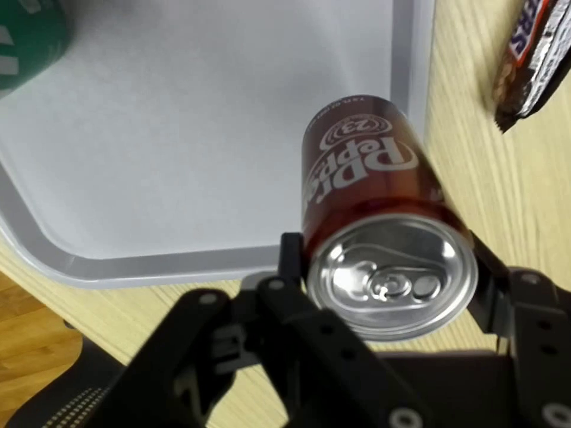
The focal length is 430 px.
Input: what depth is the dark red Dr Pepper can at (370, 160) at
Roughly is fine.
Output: 15 centimetres
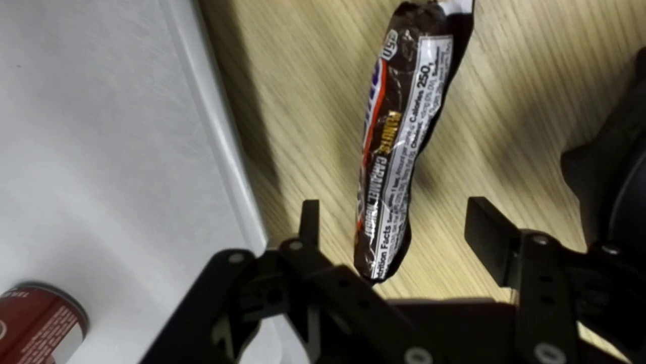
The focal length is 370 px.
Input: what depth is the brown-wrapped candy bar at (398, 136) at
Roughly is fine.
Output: 15 centimetres
